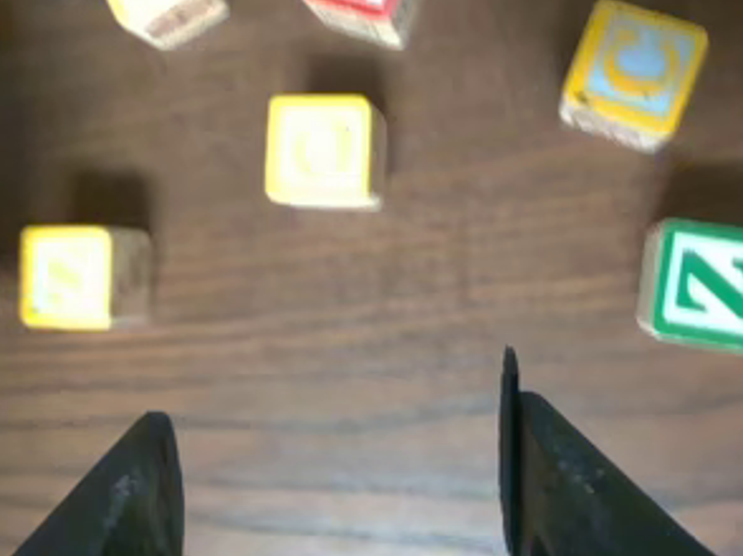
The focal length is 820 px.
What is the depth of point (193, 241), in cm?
27.6
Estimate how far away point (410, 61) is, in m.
0.265
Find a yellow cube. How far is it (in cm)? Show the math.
Location: (643, 51)
Opposite edges: (577, 55), (689, 96)
Size in pixels = sqrt((689 - 577)**2 + (96 - 55)**2) = 119 px
True size ~ 3.1 cm
Depth = focal length * true size / size in pixels = 820 * 3.1 / 119 = 21.4 cm
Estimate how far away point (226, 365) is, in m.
0.269
